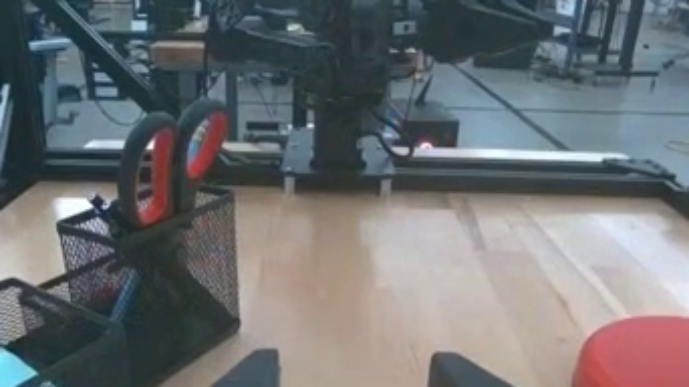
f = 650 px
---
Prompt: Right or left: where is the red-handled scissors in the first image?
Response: Left

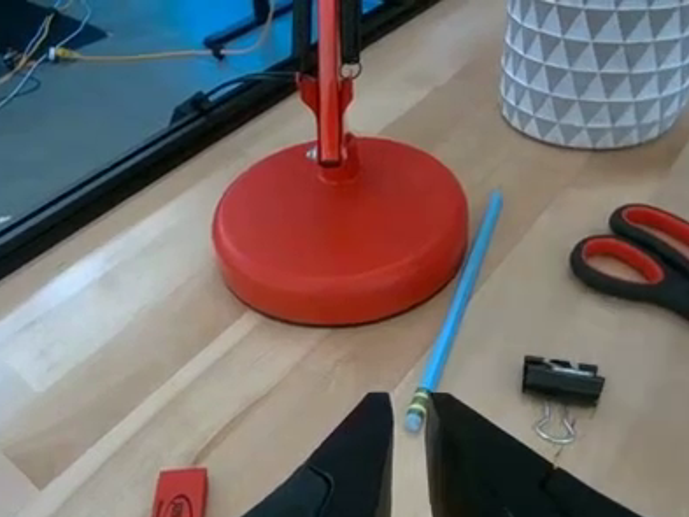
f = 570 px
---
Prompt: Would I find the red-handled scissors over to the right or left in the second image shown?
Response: Right

